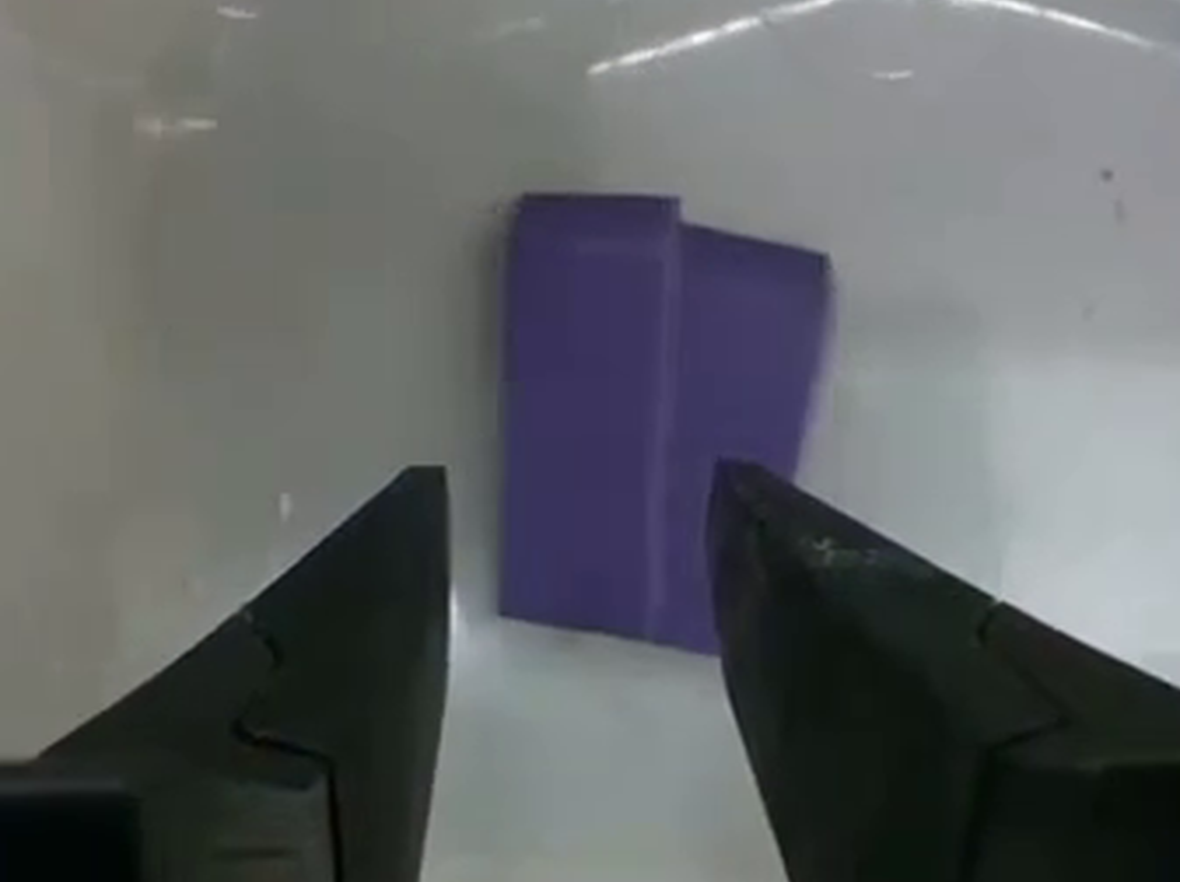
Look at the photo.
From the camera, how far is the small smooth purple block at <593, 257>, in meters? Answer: About 0.123 meters.
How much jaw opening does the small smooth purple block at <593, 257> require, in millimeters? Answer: 17 millimeters
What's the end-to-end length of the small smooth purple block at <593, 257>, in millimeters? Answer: My estimate is 47 millimeters.
